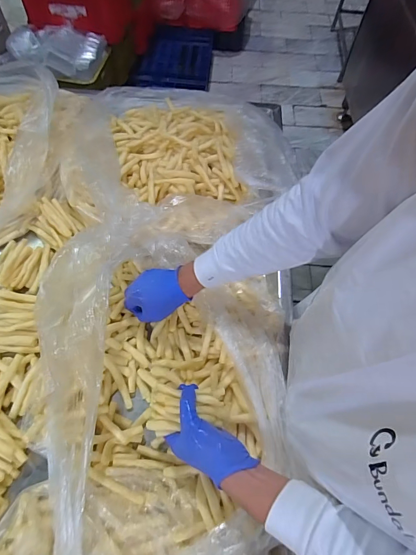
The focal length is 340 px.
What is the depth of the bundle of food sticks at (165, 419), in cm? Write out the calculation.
Endpoints: (147, 429), (211, 396)
Real size: about 10.7 cm
Apparent size = sqrt((211 - 147)^2 + (429 - 396)^2) = 72 px
Distance = focal length * real size / apparent size = 340 * 10.7 / 72 = 50.5 cm
